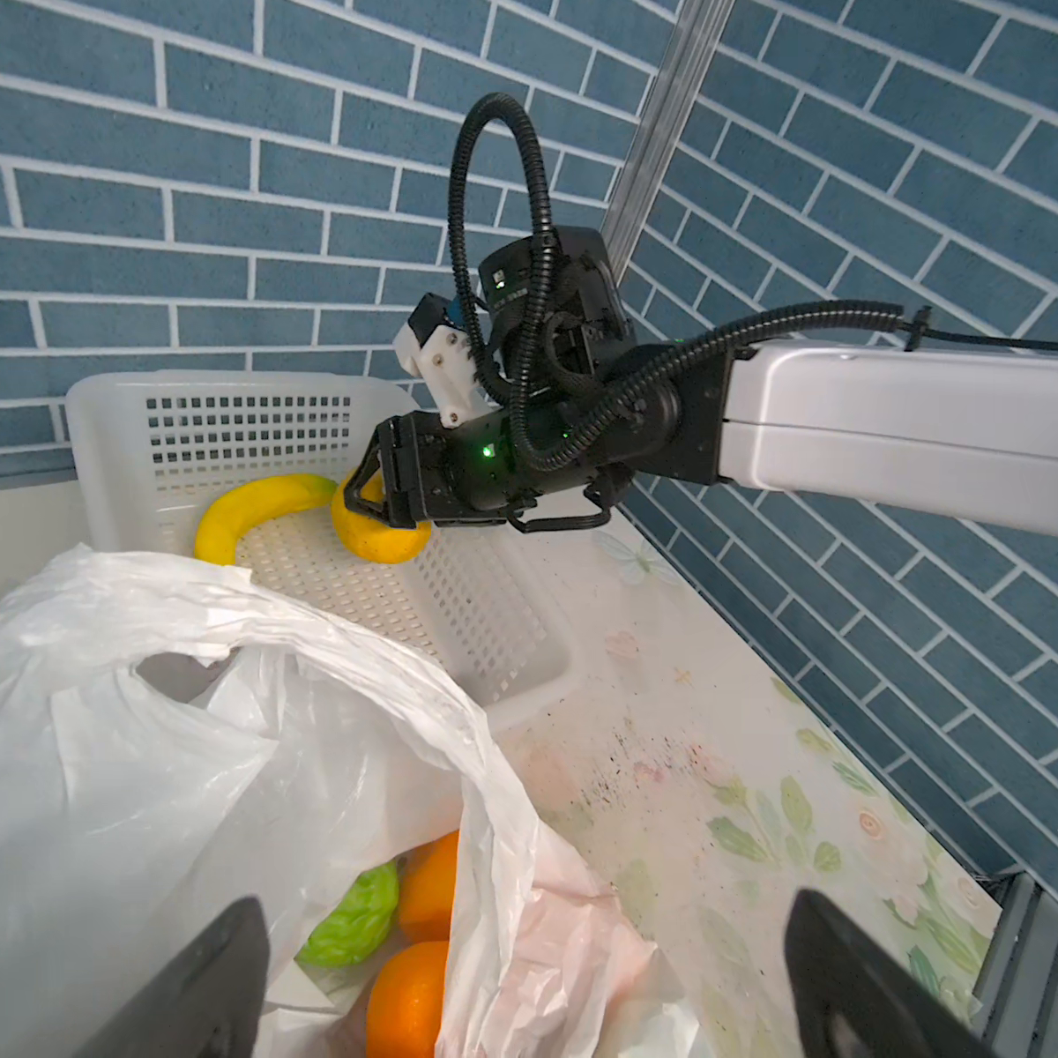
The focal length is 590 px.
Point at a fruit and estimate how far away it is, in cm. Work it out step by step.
Location: (406, 1001)
Edge pixels: (369, 996), (442, 1002)
Apparent size = sqrt((442 - 369)^2 + (1002 - 996)^2) = 73 px
True size: about 3.7 cm
Depth = focal length * true size / apparent size = 590 * 3.7 / 73 = 29.9 cm
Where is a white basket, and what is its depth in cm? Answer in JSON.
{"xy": [176, 435], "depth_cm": 47.5}
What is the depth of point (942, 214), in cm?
50.6
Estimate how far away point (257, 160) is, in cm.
45.8
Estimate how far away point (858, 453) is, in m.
0.226
